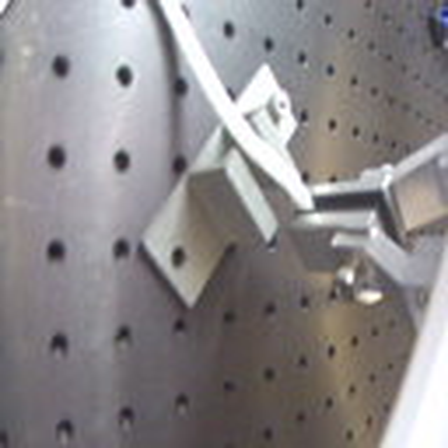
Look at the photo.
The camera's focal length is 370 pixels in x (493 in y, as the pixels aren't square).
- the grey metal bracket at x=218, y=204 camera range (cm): 14.0
